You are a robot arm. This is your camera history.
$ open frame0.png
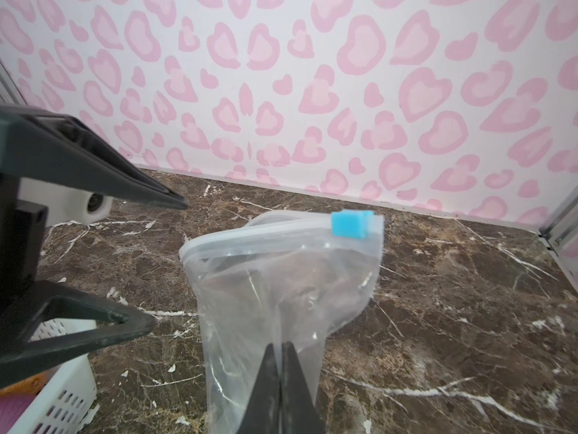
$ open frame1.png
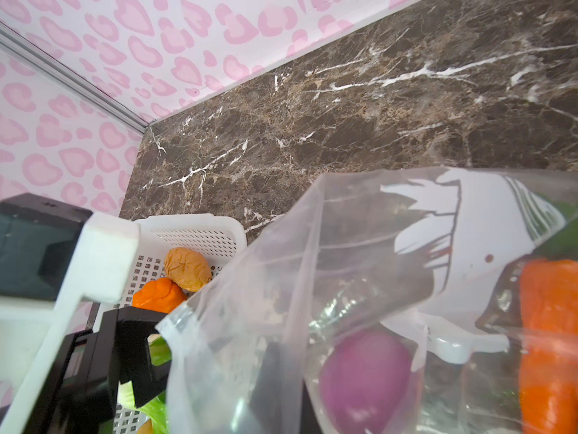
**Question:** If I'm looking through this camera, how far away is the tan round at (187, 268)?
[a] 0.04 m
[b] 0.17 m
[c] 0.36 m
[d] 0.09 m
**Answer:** c

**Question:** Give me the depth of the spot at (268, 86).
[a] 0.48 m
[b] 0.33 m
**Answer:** a

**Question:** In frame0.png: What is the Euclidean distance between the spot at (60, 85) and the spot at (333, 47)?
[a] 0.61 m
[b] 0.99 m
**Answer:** a

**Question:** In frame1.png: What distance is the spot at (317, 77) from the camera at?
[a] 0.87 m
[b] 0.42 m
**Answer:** b

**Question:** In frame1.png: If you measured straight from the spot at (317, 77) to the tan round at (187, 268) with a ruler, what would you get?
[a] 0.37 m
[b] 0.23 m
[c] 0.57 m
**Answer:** a

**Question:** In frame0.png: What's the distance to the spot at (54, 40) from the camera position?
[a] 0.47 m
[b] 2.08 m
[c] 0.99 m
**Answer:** a

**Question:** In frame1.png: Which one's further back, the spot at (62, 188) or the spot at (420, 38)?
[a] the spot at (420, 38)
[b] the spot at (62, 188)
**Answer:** b

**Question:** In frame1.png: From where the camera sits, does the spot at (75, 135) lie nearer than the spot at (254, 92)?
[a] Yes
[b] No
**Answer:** b

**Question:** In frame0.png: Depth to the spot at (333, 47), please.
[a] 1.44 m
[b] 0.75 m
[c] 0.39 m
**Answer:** c

